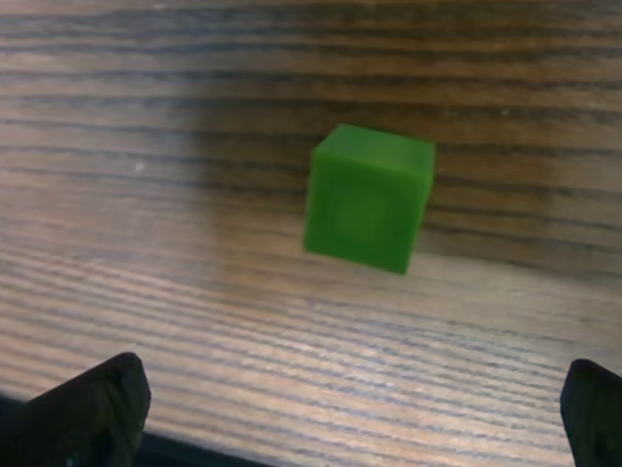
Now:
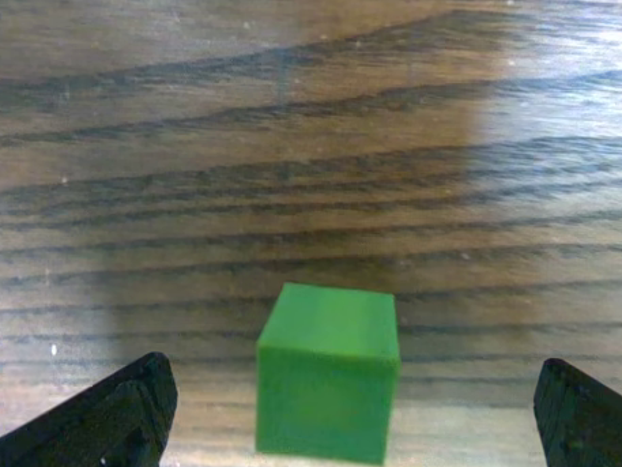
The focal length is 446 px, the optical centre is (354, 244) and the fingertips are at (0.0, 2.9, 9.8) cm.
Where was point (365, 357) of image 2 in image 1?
[401, 172]
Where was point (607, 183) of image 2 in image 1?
out of view
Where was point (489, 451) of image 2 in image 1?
[500, 304]
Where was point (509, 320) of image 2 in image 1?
[536, 180]
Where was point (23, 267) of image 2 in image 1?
[119, 88]
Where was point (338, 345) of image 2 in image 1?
[380, 162]
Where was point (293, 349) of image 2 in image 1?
[343, 159]
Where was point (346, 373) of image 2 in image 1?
[383, 187]
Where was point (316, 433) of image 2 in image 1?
[353, 240]
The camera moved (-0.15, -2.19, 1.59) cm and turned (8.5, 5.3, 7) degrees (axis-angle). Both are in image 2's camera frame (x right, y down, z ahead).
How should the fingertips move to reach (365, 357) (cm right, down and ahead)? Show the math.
Same point in image 1: (401, 172)
Lens distortion: small
With the camera's turn undone = (401, 172) rotated by (-8.5, -5.3, -7) degrees = (354, 236)
Parallax in y = 236 - 357 = -121 px
Pixels from centre = 236 - 244 = -8 px
Depth = (focal length * move down - pixels from centre * move ahead) / parallax = (446 * (-2.19) - (-8) * 1.59) / (-121) = (-976.74 - (-12.72)) / (-121) = -964.02 / (-121) = 8.0 cm
Right of the camera = (x - centre x) * depth / focal length = (365 - 354) * 8.0 / 446 = 0.2 cm
Down from the camera = (y - centre y) * depth / focal length = (357 - 244) * 8.0 / 446 = 2.0 cm
From the fingertips = (right, down, depth) - fingertips = (0.2, 2.0, 8.0) - (0.0, 2.9, 9.8) = (0.2, -0.9, -1.8) cm
Is that point where the fingertips would close? maybe
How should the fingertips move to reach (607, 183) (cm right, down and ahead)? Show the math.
Same point in image 1: out of view, so can't triangulate
Depth ~ 9.3 cm
Right of the camera = (x - centre x) * depth / focal length = (607 - 354) * 9.3 / 446 = 5.3 cm
Down from the camera = (y - centre y) * depth / focal length = (183 - 244) * 9.3 / 446 = -1.3 cm
From the fingertips = (right, down, depth) - fingertips = (5.3, -1.3, 9.3) - (0.0, 2.9, 9.8) = (5.3, -4.2, -0.5) cm
Is that point where the fingertips would close? no
